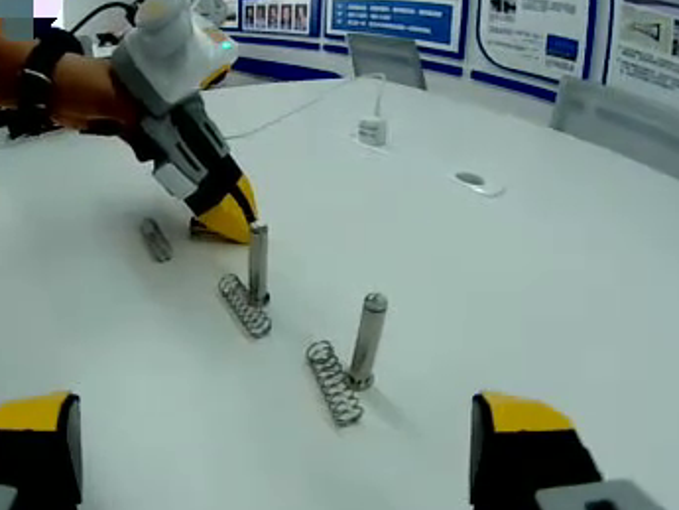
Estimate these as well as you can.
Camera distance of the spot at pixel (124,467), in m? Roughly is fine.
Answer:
0.15 meters
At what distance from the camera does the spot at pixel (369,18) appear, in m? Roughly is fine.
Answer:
2.42 meters
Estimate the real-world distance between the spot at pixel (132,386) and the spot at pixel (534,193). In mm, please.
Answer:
496 millimeters
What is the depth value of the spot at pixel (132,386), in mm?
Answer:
195 millimeters
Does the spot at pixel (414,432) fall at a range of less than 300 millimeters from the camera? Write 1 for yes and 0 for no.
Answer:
1
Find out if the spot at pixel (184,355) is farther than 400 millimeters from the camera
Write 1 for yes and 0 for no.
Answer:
0
